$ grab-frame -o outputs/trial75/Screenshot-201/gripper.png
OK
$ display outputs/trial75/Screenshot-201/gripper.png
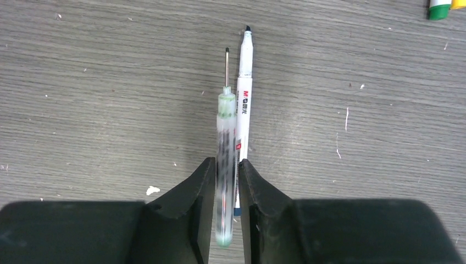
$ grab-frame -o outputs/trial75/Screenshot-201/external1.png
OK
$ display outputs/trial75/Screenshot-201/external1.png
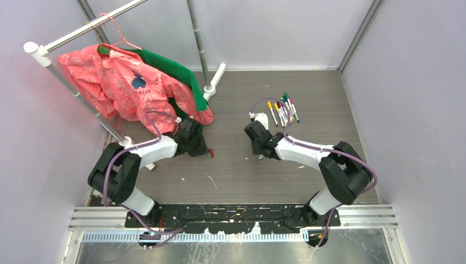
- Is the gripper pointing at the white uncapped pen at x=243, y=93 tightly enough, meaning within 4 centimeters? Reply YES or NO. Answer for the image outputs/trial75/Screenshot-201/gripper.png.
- YES
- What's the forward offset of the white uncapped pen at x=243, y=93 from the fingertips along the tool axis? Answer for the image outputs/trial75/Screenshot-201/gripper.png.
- roughly 3.9 centimeters
